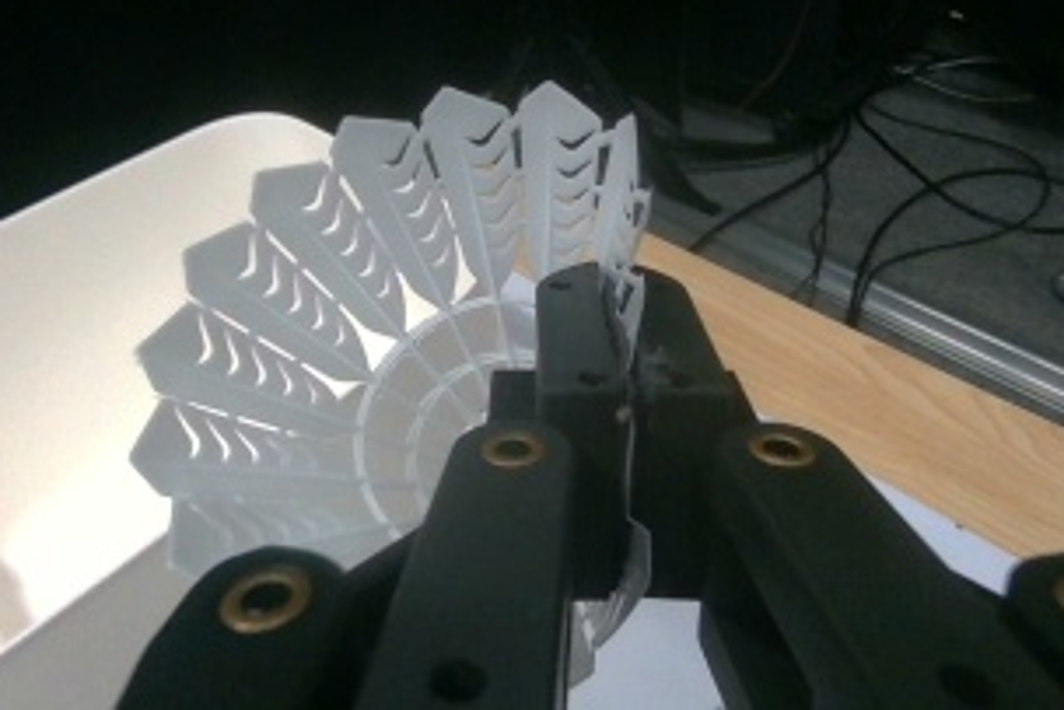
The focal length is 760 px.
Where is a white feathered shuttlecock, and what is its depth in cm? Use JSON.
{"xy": [351, 323], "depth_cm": 16.2}
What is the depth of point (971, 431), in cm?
38.0
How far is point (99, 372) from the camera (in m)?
0.357
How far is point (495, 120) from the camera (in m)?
0.161
